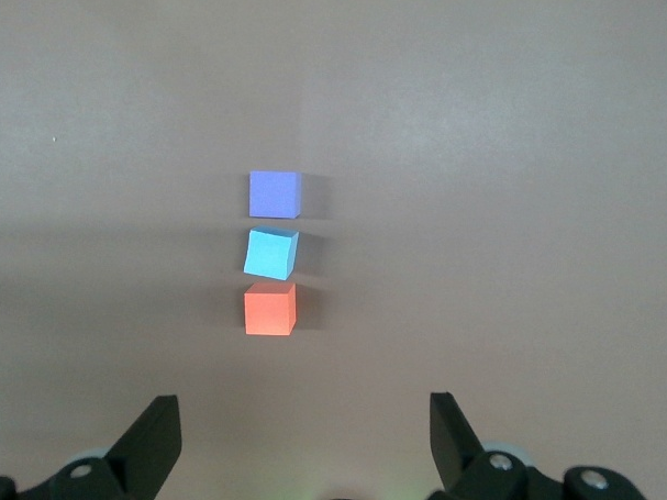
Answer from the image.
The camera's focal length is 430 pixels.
[INFO] the orange block at <271, 309> depth value (mm): 589
[INFO] the orange block at <271, 309> ↔ the purple block at <276, 193> distance (mm): 159
[INFO] camera-to-purple block at <276, 193> distance (mm): 561
[INFO] d(the blue block at <271, 254>, the point at <71, 123>) (mm): 364
[INFO] 3D distance between the point at <225, 176> and the point at <26, 484> (mm): 667
